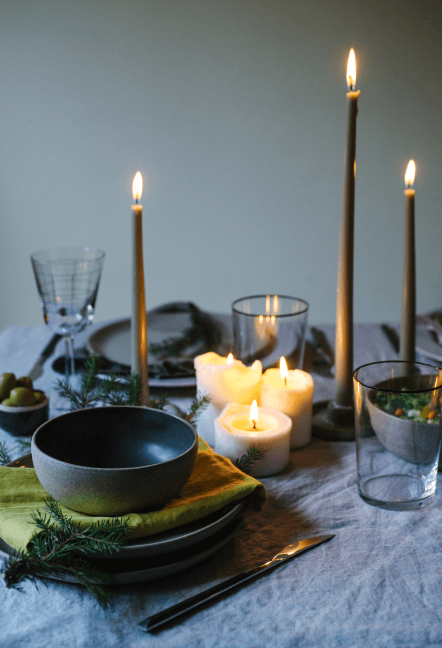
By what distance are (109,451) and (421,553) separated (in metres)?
0.27

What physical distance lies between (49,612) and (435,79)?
1746 mm

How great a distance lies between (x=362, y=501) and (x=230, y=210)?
1431 mm

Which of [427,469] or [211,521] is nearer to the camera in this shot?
[211,521]

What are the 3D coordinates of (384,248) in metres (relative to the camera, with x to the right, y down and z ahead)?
(0.54, -0.25, 1.81)

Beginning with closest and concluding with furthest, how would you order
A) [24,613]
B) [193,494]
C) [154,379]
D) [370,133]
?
[24,613] → [193,494] → [154,379] → [370,133]

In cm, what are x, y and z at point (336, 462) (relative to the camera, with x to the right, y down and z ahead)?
(12, 15, 58)

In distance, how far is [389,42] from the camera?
1.61 meters

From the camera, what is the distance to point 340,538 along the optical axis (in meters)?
0.44

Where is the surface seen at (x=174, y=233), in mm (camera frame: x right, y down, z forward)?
(-159, -309, 1856)

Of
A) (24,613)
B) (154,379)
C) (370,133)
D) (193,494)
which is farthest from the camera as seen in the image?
(370,133)

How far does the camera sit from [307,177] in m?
1.77

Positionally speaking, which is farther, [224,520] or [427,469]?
[427,469]

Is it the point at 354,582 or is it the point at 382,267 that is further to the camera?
the point at 382,267

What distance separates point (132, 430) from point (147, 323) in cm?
55

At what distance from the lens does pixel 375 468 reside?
0.52 metres

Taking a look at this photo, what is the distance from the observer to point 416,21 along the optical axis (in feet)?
5.23

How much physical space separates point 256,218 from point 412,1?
760mm

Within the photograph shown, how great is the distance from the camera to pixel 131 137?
1.79 meters

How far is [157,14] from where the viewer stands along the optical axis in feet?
5.46

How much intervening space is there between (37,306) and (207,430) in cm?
152

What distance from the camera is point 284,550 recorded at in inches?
16.5

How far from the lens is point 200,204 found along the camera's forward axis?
1819 mm
